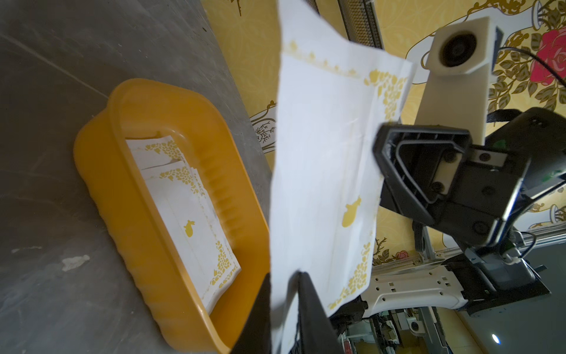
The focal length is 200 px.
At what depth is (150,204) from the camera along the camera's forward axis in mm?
133

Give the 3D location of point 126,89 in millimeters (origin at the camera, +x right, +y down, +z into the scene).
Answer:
(-116, -56, 144)

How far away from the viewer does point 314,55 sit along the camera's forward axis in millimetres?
61

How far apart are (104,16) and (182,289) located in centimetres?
28.8

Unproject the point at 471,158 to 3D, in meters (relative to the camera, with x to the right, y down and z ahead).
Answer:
(0.116, -0.008, 0.122)

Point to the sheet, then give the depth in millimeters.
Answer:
(324,152), 79 millimeters

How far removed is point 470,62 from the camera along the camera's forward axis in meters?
0.12

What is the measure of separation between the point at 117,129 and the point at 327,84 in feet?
0.46

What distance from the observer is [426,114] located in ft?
0.49

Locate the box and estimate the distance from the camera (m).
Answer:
(101, 158), 0.137 m

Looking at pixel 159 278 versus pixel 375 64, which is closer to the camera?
pixel 375 64

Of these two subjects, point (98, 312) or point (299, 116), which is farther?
point (98, 312)

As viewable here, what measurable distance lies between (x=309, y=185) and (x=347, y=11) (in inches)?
20.91

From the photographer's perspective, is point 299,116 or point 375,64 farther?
point 375,64

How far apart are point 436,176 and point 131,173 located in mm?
202

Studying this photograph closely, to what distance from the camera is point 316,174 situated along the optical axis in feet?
0.26

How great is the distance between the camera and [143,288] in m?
0.16

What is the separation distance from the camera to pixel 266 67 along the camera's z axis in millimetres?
606

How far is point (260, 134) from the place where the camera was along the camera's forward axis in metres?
0.66
